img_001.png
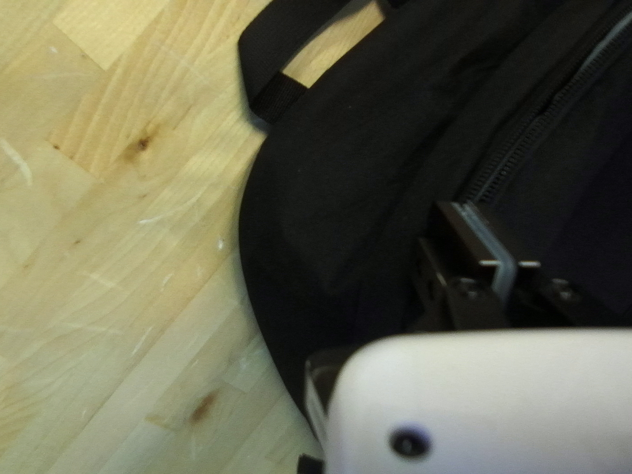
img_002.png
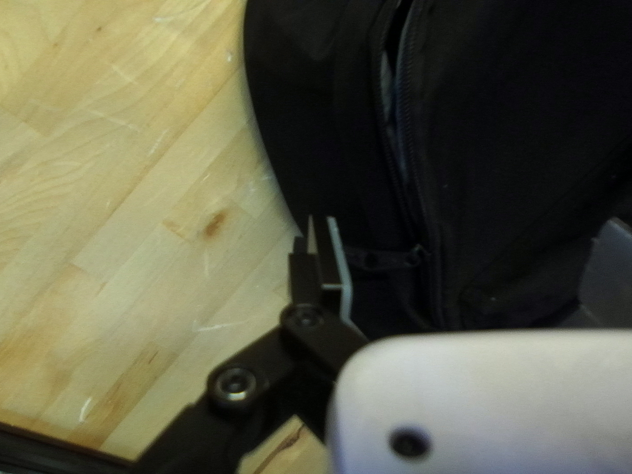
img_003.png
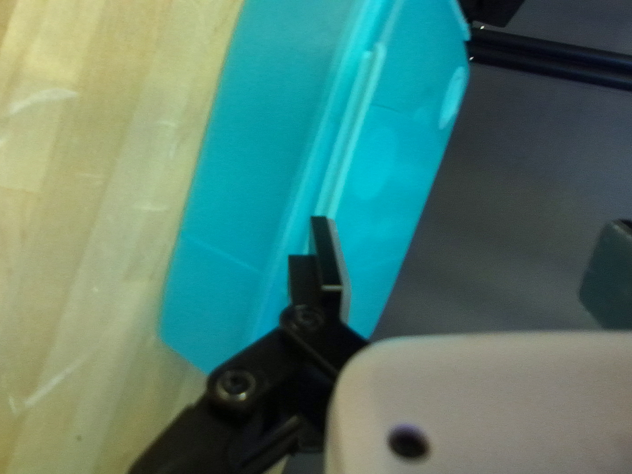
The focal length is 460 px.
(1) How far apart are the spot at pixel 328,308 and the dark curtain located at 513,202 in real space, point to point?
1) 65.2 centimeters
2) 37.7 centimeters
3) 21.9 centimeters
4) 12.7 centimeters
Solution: 1
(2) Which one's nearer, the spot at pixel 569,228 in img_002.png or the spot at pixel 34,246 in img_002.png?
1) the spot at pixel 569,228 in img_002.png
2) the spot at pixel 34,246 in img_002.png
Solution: 2
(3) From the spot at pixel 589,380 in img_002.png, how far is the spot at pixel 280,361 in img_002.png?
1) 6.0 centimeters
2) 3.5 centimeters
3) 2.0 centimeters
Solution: 1
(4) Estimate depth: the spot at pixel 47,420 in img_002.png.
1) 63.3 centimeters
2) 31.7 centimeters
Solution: 2
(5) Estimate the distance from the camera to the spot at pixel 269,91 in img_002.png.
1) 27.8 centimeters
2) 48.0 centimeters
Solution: 1
